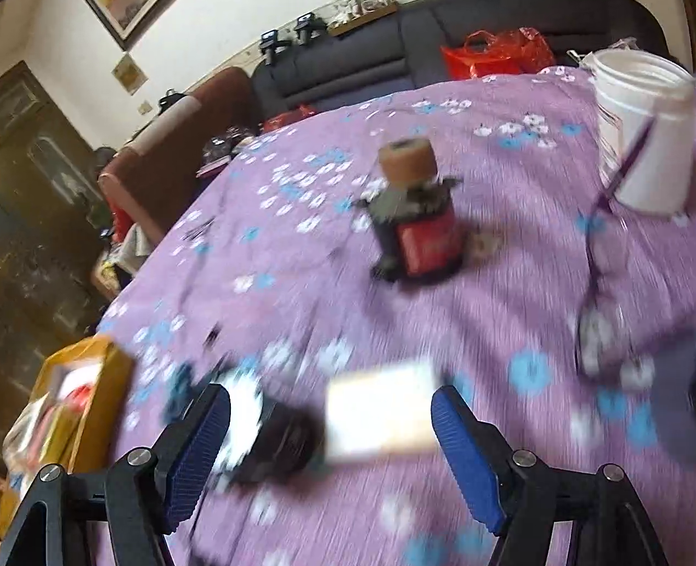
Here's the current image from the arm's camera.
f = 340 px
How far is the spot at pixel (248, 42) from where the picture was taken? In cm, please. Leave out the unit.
144.3

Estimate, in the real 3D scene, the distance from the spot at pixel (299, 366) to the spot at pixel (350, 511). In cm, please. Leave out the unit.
11.2

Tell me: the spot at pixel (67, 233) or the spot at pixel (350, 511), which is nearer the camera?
spot at pixel (350, 511)

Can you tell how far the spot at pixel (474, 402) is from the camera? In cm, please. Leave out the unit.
16.8

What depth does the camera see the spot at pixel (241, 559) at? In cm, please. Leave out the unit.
15.4

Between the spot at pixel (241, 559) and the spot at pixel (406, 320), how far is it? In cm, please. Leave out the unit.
19.7

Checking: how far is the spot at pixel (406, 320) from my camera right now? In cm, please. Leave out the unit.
22.4

